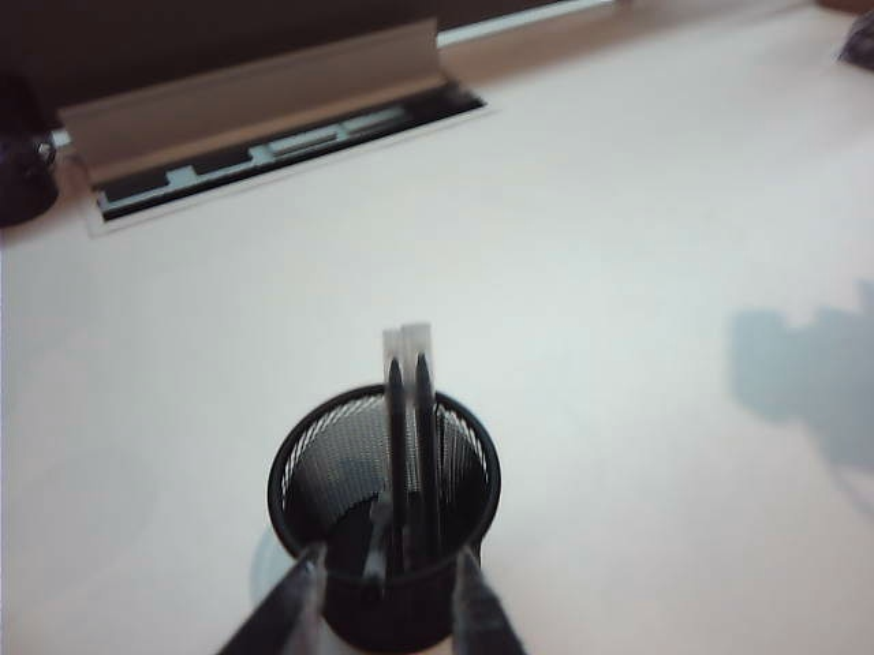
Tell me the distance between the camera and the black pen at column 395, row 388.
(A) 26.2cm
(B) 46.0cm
A

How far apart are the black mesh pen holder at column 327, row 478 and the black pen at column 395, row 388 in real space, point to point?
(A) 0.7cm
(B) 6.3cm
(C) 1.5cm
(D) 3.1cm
B

